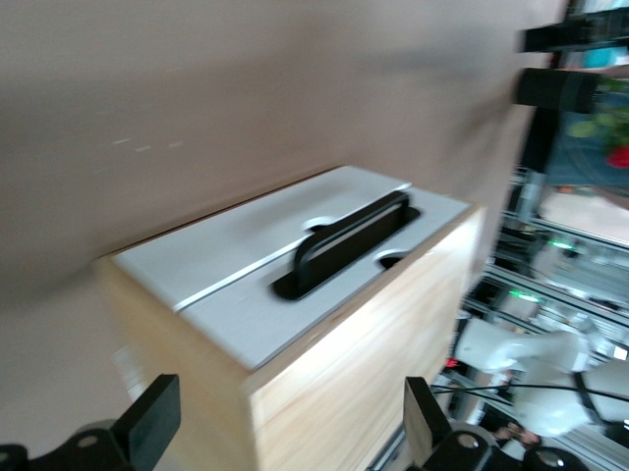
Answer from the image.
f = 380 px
Question: What's the depth of point (98,252) in this frame? Use centimetres. Leave out the unit.
Answer: 32.6

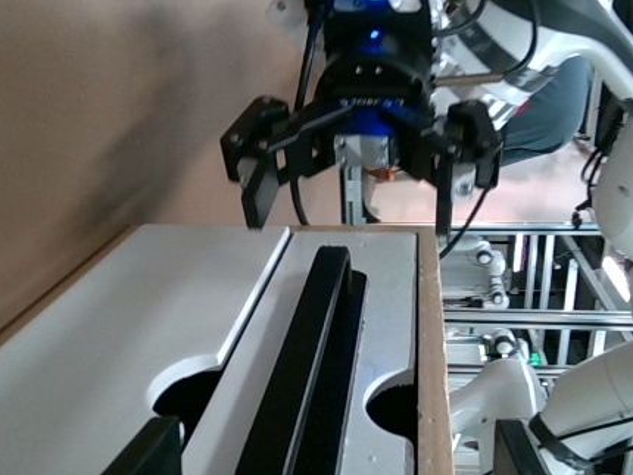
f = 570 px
Question: What's the depth of point (66,255) in this frame? Use centimetres. Leave out the unit.
Answer: 33.4

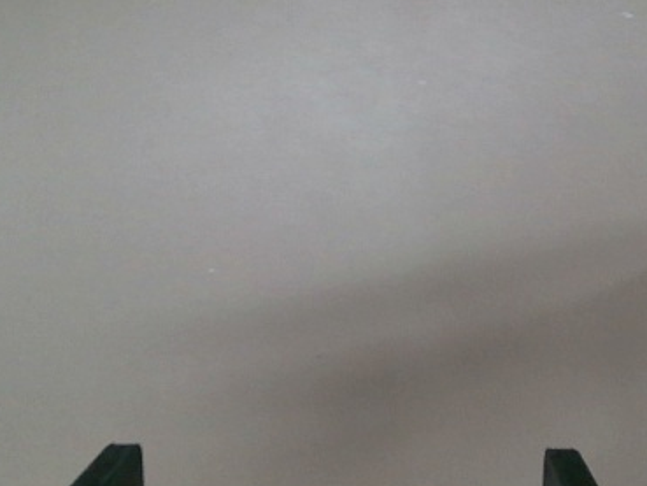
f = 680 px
Question: What's the depth of point (568,365) in this frame? Use centimetres. Leave out the unit.
Answer: 52.8

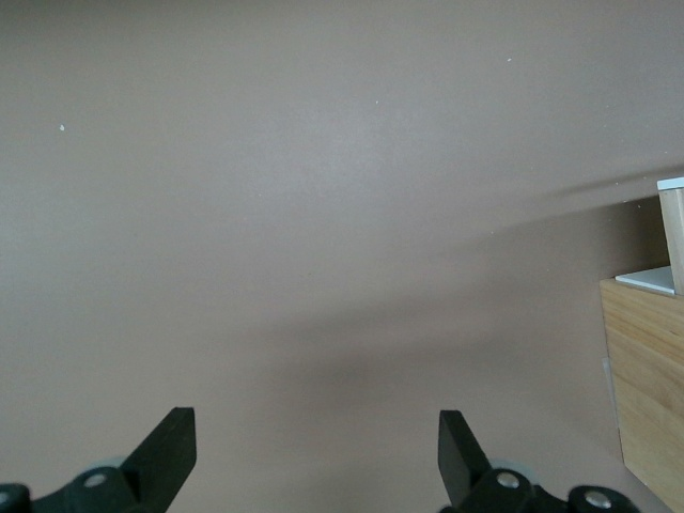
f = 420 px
Question: What's the depth of point (126,36) in this frame? Use centimetres. Leave out the unit.
Answer: 51.0

